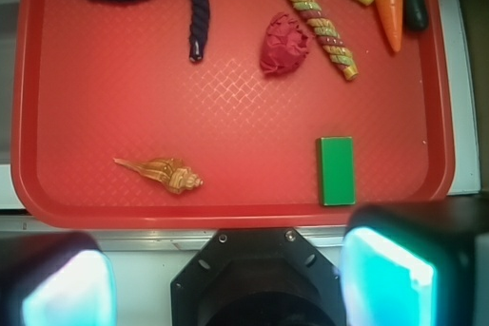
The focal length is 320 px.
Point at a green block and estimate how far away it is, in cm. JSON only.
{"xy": [336, 152], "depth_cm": 28.5}
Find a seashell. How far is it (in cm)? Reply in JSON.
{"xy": [168, 171], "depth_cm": 27.9}
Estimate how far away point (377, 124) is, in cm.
29.9
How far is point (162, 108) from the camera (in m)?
0.298
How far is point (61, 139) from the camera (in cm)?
29.4
